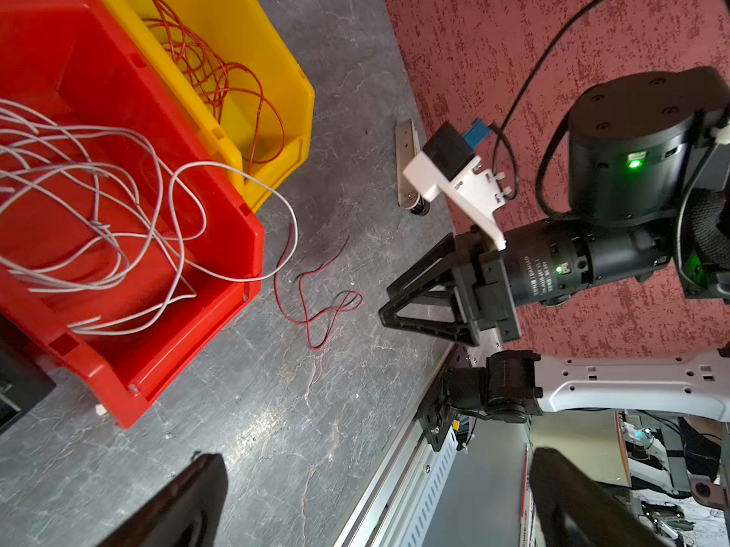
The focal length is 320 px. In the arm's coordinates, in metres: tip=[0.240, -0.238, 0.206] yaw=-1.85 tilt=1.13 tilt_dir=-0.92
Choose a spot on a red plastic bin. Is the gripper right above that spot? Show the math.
Red plastic bin: at (49, 54)
Going straight down, the gripper lands at: (140, 434)
Offset right in the picture ≈ -0.096 m
Offset up in the picture ≈ 0.182 m
Picture right, in the arm's axes = (cos(yaw), sin(yaw)) = (cos(-1.85), sin(-1.85)) = (-0.276, -0.961)
Picture up, in the arm's axes = (-sin(yaw), cos(yaw)) = (0.961, -0.276)
Move = offset right × picture right + offset up × picture up = -0.096 × (-0.276, -0.961) + 0.182 × (0.961, -0.276) = (0.201, 0.042) m
New position = tip + move = (0.240, -0.238) + (0.201, 0.042) = (0.441, -0.196) m
Length of the move = √(0.201² + 0.042²) = 0.205 m
Lined up (within 0.02 m)? 0.205 ≥ 0.02, so no
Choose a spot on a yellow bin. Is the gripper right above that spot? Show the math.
Yellow bin: at (234, 26)
Going straight down, the gripper lands at: (140, 434)
Offset right in the picture ≈ -0.013 m (as if seen from straight overhead; perspective puts the point's pixel right of the landing spot)
Offset up in the picture ≈ 0.290 m
Picture right, in the arm's axes = (cos(yaw), sin(yaw)) = (cos(-1.85), sin(-1.85)) = (-0.276, -0.961)
Picture up, in the arm's axes = (-sin(yaw), cos(yaw)) = (0.961, -0.276)
Move = offset right × picture right + offset up × picture up = -0.013 × (-0.276, -0.961) + 0.290 × (0.961, -0.276) = (0.282, -0.068) m
New position = tip + move = (0.240, -0.238) + (0.282, -0.068) = (0.522, -0.306) m
Length of the move = √(0.282² + (-0.068)²) = 0.290 m
Lined up (within 0.02 m)? 0.290 ≥ 0.02, so no
